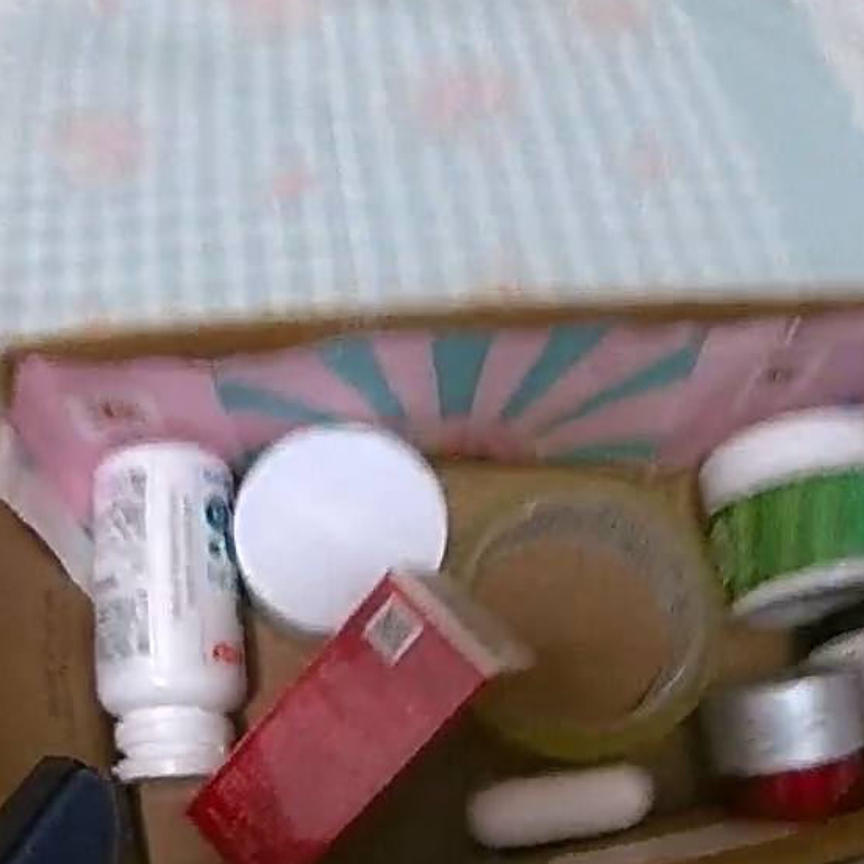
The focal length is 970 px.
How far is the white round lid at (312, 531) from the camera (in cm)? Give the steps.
Real size: about 6.5 cm
Edge pixels: (241, 572), (429, 467)
Apparent size = sqrt((429 - 241)^2 + (572 - 467)^2) = 215 px
Distance from the camera = focal length * real size / apparent size = 970 * 6.5 / 215 = 29.3 cm
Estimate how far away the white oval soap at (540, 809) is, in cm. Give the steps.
Real size: about 5.7 cm
Edge pixels: (467, 820), (654, 794)
Apparent size = sqrt((654 - 467)^2 + (820 - 794)^2) = 189 px
Distance from the camera = focal length * real size / apparent size = 970 * 5.7 / 189 = 29.3 cm
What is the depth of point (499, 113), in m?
0.401
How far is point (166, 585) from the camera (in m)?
0.265
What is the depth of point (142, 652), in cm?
25.8
